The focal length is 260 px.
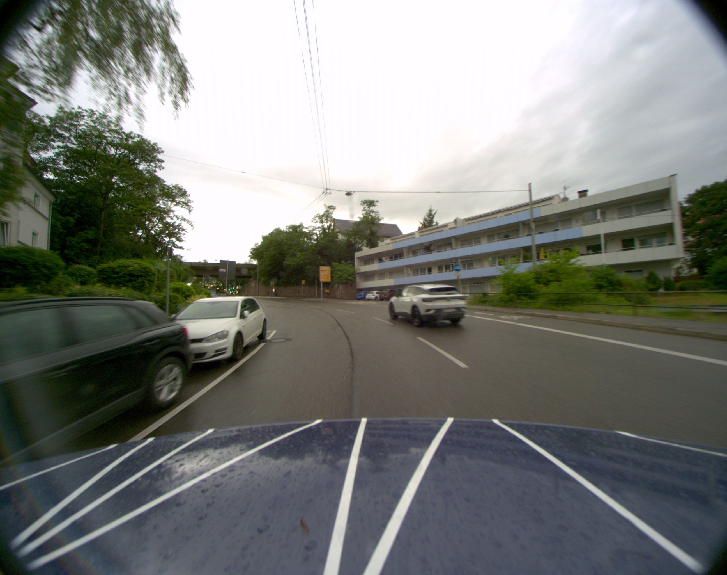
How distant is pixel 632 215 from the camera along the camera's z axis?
73.6 ft

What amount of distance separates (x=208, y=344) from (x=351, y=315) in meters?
10.8

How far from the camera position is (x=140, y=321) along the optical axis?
3.41m

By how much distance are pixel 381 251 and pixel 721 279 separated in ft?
110

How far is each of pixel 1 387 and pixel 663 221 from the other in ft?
107

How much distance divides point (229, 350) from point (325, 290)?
40.4m

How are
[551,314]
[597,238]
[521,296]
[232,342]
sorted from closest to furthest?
1. [232,342]
2. [551,314]
3. [521,296]
4. [597,238]

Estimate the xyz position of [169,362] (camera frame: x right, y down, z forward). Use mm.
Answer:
(-2729, 1000, 3564)

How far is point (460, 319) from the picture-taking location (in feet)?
26.5

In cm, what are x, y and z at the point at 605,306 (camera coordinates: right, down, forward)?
(1004, 68, 1066)

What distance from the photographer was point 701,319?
7641 mm

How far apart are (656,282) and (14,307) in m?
32.7

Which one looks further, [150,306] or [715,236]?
[715,236]

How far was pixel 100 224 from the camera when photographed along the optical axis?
2698 cm

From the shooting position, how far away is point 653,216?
67.3 feet

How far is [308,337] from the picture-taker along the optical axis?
9270 mm

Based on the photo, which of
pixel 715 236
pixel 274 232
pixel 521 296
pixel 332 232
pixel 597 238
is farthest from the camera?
pixel 274 232

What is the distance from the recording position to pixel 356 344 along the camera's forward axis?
784 cm

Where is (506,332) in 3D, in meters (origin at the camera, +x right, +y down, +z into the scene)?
(4.68, 1.40, 8.46)

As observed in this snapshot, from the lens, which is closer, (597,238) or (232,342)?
(232,342)

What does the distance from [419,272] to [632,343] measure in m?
32.4

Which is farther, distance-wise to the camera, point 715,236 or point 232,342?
point 715,236

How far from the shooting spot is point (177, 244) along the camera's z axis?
49.7 meters
